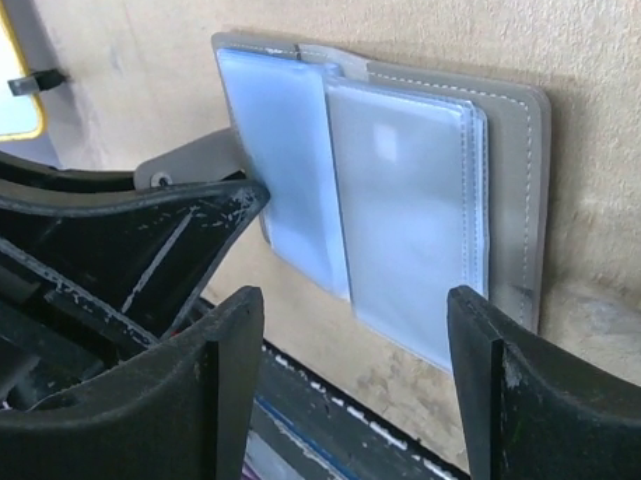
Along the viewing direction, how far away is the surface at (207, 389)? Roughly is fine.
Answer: 10 centimeters.
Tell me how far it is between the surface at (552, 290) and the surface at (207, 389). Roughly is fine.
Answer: 10 centimeters.
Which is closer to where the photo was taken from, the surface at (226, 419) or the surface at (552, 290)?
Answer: The surface at (226, 419).
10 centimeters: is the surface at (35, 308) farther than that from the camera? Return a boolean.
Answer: True
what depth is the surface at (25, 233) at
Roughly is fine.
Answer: 19 centimeters.
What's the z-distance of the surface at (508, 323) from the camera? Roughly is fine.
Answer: 11 centimeters.
